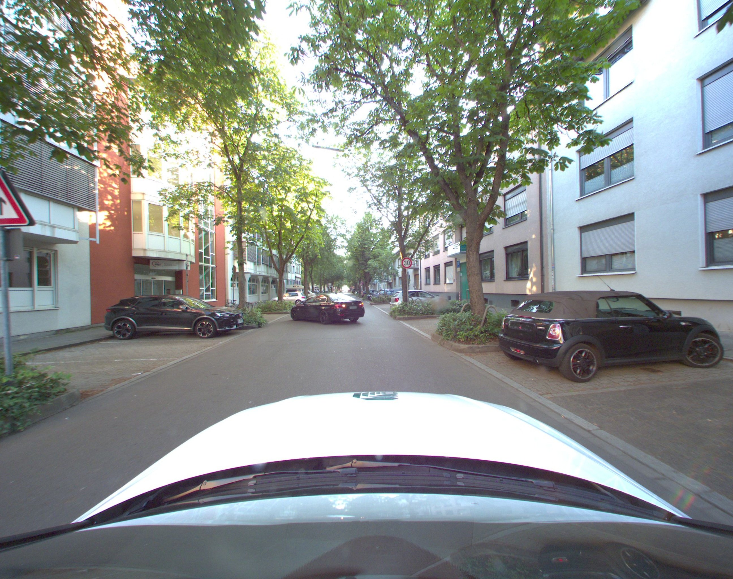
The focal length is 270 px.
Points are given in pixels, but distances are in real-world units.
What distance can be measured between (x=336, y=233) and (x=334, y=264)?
1972 cm

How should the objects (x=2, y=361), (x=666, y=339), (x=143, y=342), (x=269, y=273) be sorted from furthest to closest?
(x=269, y=273)
(x=143, y=342)
(x=666, y=339)
(x=2, y=361)

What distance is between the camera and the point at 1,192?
11.8 feet

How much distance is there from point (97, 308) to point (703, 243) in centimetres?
2126

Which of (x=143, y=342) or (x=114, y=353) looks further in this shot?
(x=143, y=342)

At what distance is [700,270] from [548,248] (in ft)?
18.1

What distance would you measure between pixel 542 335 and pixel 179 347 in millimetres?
9279

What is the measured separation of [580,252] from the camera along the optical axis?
1088 cm

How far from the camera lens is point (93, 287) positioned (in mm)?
11783

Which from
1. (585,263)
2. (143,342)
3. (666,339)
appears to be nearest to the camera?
(666,339)

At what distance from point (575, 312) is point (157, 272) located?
22.2 m

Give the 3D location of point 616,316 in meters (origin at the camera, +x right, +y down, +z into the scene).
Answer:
(4.18, 0.48, 4.68)

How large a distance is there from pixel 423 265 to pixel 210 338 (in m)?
26.2

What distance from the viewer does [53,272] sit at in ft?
32.8

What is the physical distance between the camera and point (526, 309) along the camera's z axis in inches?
208

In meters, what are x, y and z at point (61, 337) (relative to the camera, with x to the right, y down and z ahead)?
(-10.77, 1.70, 9.52)

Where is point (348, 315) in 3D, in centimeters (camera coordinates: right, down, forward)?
(-103, 120, 1226)

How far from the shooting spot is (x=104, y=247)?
1237cm

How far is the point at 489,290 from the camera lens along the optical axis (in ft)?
58.2

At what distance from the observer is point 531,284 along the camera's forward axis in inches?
539

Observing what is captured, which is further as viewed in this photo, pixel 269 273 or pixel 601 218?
pixel 269 273

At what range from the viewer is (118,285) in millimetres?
13055

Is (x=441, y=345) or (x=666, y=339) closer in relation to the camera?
(x=666, y=339)
